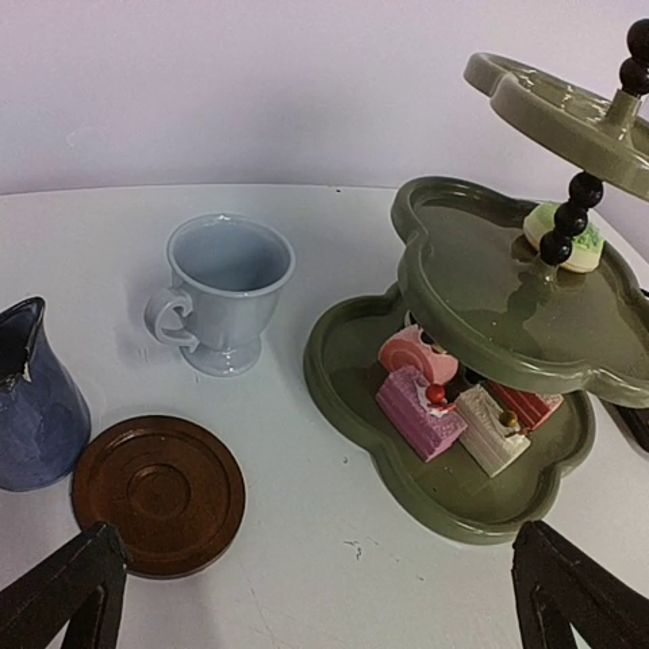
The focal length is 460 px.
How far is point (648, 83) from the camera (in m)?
0.19
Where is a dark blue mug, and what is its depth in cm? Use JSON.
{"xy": [18, 413], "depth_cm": 21.0}
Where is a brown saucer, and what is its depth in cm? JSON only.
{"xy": [156, 476], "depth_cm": 26.9}
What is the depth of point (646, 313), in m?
0.29
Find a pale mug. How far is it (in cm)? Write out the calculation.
Position in the image: (231, 262)
Endpoints: (188, 361), (246, 218)
Size in the image = sqrt((246 - 188)^2 + (361 - 218)^2) = 154 px
Actual size ≈ 11.5 cm
Distance = focal length * actual size / size in the image = 460 * 11.5 / 154 = 34.4 cm
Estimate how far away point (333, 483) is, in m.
0.30
